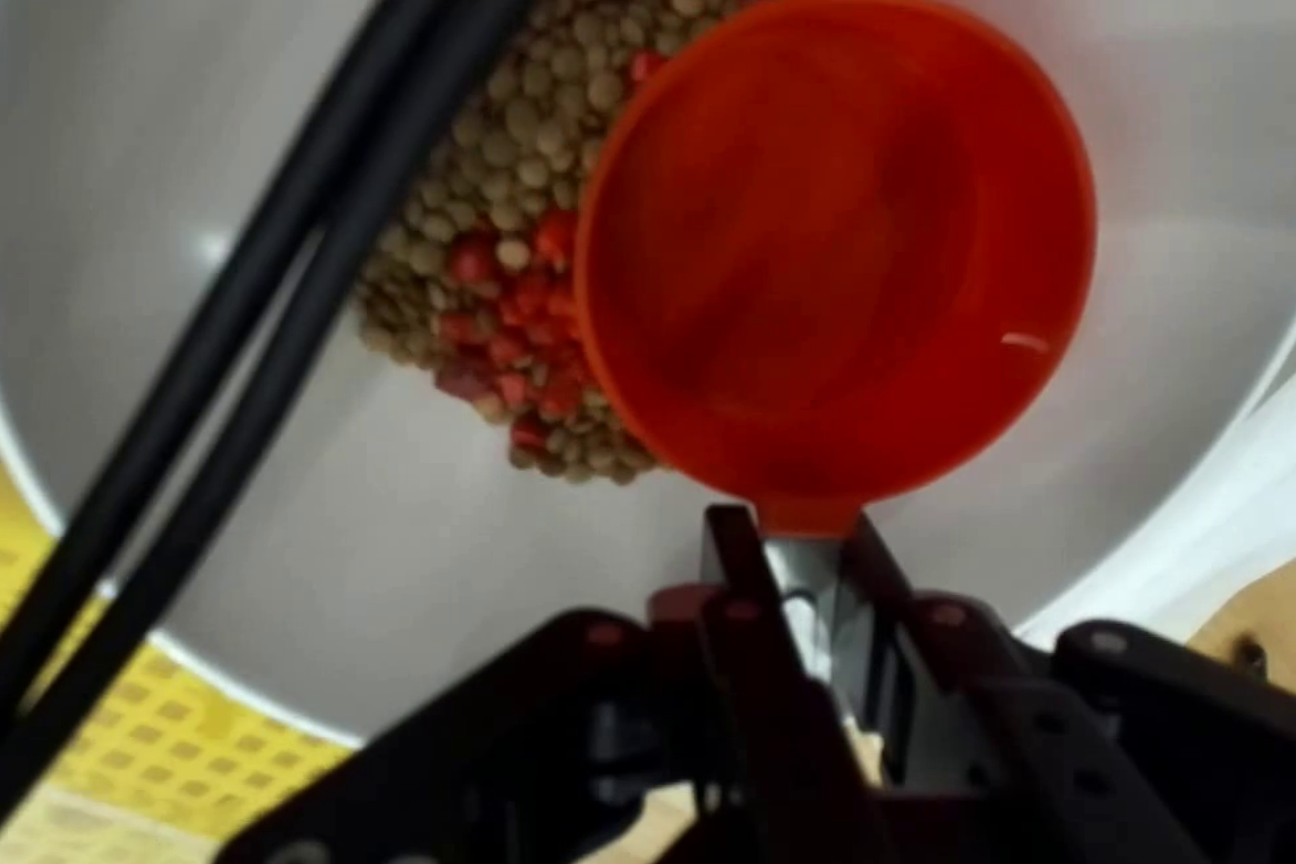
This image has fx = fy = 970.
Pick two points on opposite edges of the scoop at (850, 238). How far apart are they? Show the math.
True span ≈ 8.2 cm
Endpoints: (602, 384), (1066, 112)
Span in pixels = sqrt((1066 - 602)^2 + (384 - 112)^2) = 538 px
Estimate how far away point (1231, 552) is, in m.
0.280
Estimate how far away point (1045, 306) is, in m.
0.163
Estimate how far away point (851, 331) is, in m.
0.192
